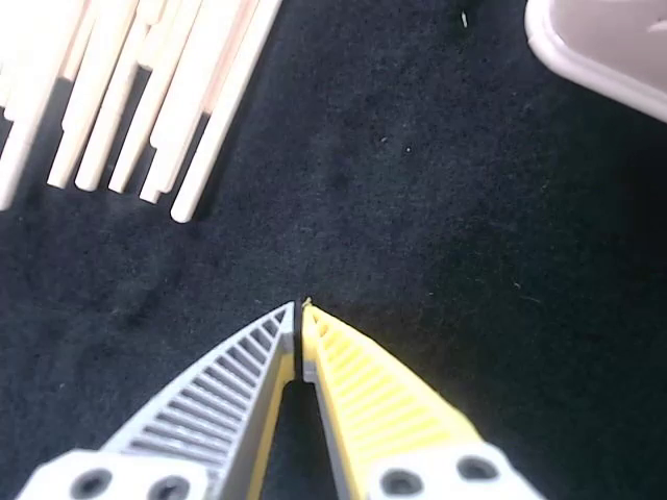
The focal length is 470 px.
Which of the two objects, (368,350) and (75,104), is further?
(75,104)

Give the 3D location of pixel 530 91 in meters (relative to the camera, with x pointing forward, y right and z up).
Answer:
(0.145, 0.064, 0.047)

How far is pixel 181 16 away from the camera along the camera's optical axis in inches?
6.20

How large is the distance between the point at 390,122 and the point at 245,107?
1.90 inches

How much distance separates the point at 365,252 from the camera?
0.491 feet

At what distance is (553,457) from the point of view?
141 mm

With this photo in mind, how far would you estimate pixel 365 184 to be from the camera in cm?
15.1

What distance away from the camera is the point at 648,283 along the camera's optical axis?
14.0 cm

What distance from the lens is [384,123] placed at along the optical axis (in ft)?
0.494

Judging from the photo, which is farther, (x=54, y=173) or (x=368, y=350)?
(x=54, y=173)

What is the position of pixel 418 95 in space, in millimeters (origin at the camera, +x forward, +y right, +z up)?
(149, 30, 47)

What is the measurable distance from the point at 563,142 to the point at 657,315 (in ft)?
0.190

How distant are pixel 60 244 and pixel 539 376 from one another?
0.162 m

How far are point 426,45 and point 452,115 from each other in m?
0.024

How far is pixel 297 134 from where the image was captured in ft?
0.500

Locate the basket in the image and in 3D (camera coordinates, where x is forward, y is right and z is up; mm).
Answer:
(610, 47), at (137, 83, 57)

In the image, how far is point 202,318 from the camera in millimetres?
157
